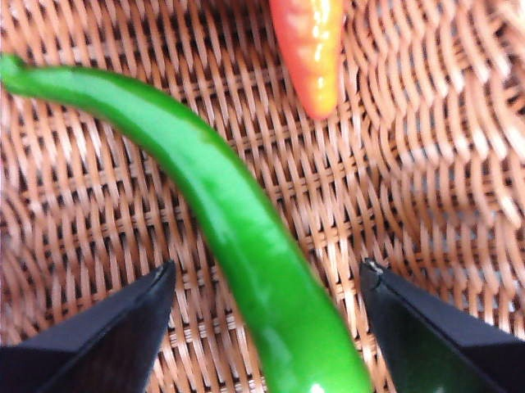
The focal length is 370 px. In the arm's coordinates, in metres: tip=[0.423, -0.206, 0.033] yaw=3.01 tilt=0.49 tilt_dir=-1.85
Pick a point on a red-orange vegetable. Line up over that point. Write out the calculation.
Red-orange vegetable: pixel (311, 49)
Where the gripper would land: (268, 272)
Error right in the picture ~ 0.015 m
Error up in the picture ~ 0.076 m
Picture right, in the arm's axes = (cos(yaw), sin(yaw)) = (cos(3.01), sin(3.01)) = (-0.991, 0.131)
Picture up, in the arm's axes = (-sin(yaw), cos(yaw)) = (-0.131, -0.991)
Move = error right * picture right + error up * picture up = 0.015 * (-0.991, 0.131) + 0.076 * (-0.131, -0.991) = (-0.025, -0.073) m
Goal = tip + move = (0.423, -0.206) + (-0.025, -0.073) = (0.398, -0.279) m
Length of the move = sqrt((-0.025)**2 + (-0.073)**2) = 0.077 m
Already lined up (within 0.02 m)? 0.077 >= 0.02, so no
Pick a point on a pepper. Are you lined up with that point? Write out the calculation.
Pepper: pixel (239, 237)
Where the gripper would land: (268, 272)
Error right in the picture ~ -0.011 m
Error up in the picture ~ 0.012 m
Picture right, in the arm's axes = (cos(yaw), sin(yaw)) = (cos(3.01), sin(3.01)) = (-0.991, 0.131)
Picture up, in the arm's axes = (-sin(yaw), cos(yaw)) = (-0.131, -0.991)
Move = error right * picture right + error up * picture up = -0.011 * (-0.991, 0.131) + 0.012 * (-0.131, -0.991) = (0.009, -0.013) m
Goal = tip + move = (0.423, -0.206) + (0.009, -0.013) = (0.432, -0.219) m
Length of the move = sqrt(0.009**2 + (-0.013)**2) = 0.016 m
Lined up (within 0.02 m)? 0.016 < 0.02, so yes
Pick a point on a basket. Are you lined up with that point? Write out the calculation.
Basket: pixel (426, 164)
Where the gripper would land: (268, 272)
Error right in the picture ~ 0.060 m
Error up in the picture ~ 0.038 m
Picture right, in the arm's axes = (cos(yaw), sin(yaw)) = (cos(3.01), sin(3.01)) = (-0.991, 0.131)
Picture up, in the arm's axes = (-sin(yaw), cos(yaw)) = (-0.131, -0.991)
Move = error right * picture right + error up * picture up = 0.060 * (-0.991, 0.131) + 0.038 * (-0.131, -0.991) = (-0.064, -0.030) m
Goal = tip + move = (0.423, -0.206) + (-0.064, -0.030) = (0.359, -0.236) m
Length of the move = sqrt((-0.064)**2 + (-0.030)**2) = 0.071 m
Lined up (within 0.02 m)? 0.071 >= 0.02, so no
